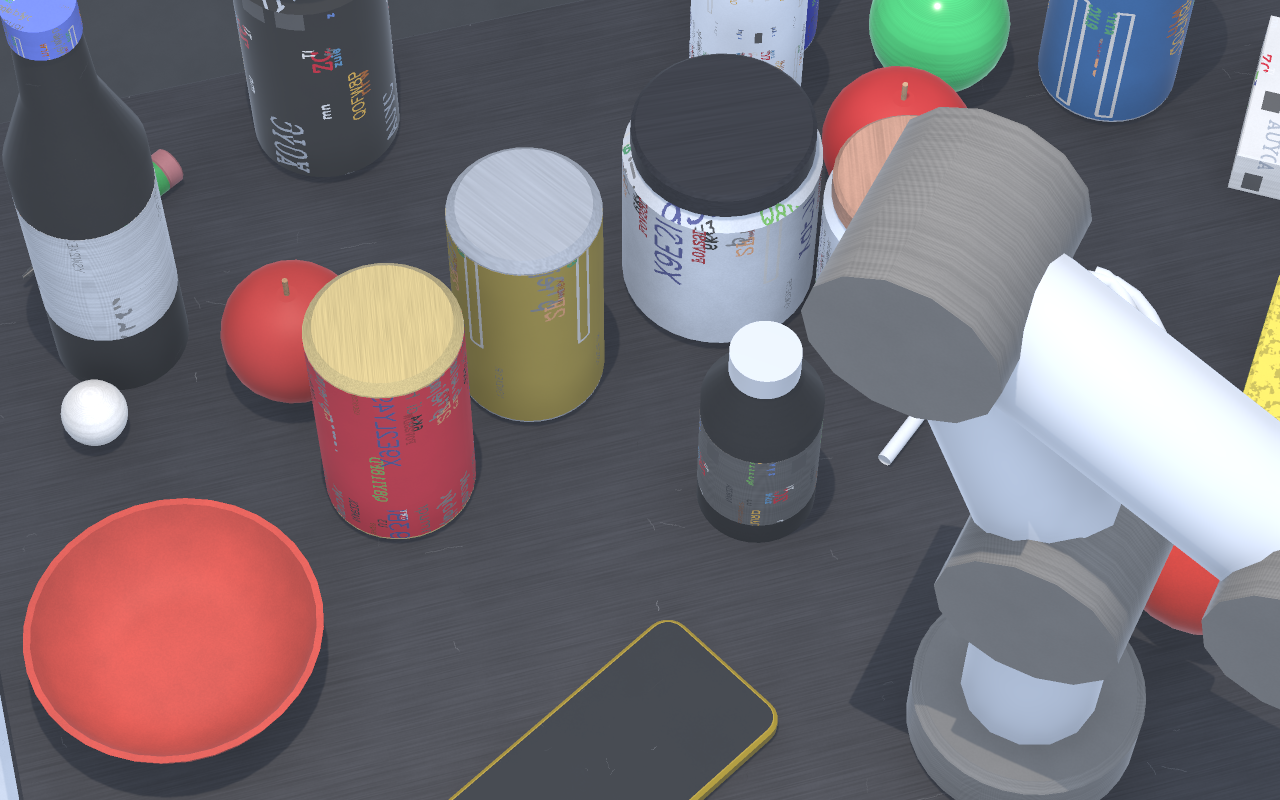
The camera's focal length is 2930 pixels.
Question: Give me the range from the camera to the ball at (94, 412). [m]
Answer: 1.28

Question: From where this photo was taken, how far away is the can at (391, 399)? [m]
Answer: 1.18

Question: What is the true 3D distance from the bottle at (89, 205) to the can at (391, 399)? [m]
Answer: 0.15

